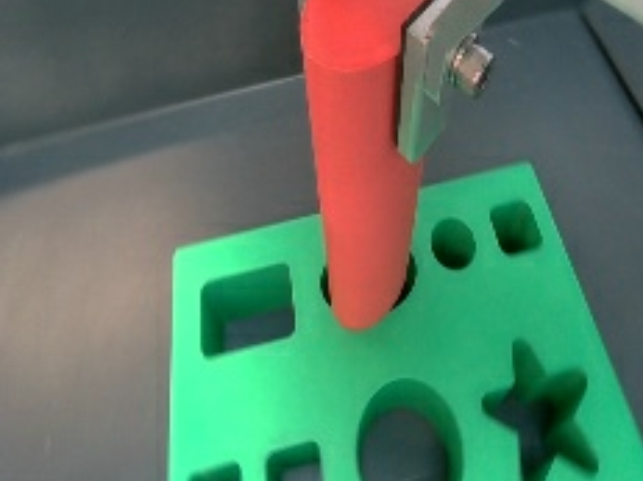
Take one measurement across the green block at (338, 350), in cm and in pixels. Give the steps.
True size ≈ 23.3 cm
Edges: (173, 350), (602, 350)
Size in the image = 602 − 173 = 429 px
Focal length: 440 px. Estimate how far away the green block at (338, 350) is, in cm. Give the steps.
Distance = focal length × true size ÷ size in the image = 440 × 23.3 ÷ 429 = 23.9 cm
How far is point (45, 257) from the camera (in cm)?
32.2
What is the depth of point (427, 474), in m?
0.253
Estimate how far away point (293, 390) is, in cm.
22.8
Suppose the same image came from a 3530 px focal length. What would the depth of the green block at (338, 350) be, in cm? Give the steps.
Distance = focal length × true size ÷ size in the image = 3530 × 23.3 ÷ 429 = 191.7 cm
